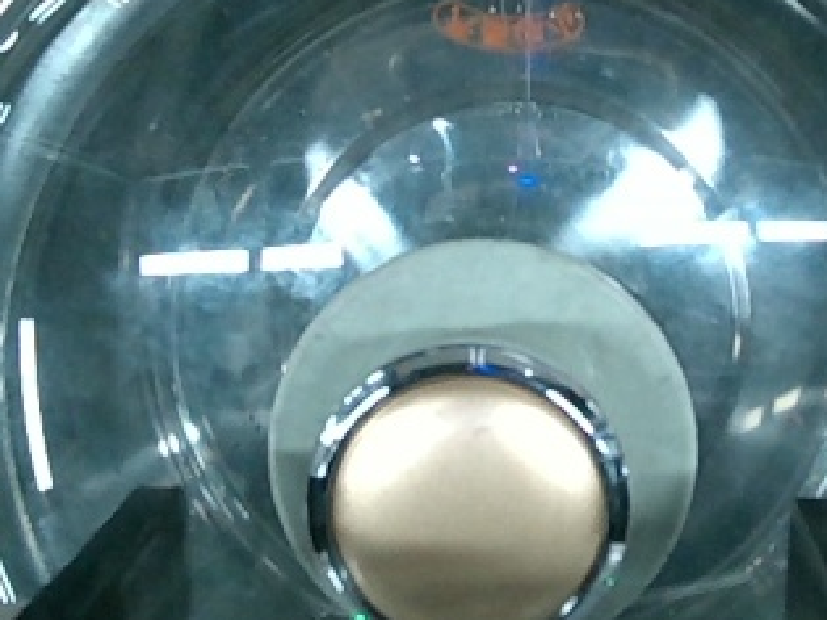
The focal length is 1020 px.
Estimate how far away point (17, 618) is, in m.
0.116
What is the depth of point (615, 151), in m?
0.197
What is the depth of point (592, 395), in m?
0.154
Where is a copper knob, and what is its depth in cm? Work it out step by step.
Pixel: (468, 503)
Edge pixels: (370, 411), (567, 608)
Span in pixels = √((567 − 370)² + (608 − 411)²) = 279 px
True span ≈ 3.8 cm
Distance from the camera = focal length × true span ÷ span in pixels = 1020 × 3.8 ÷ 279 = 13.9 cm
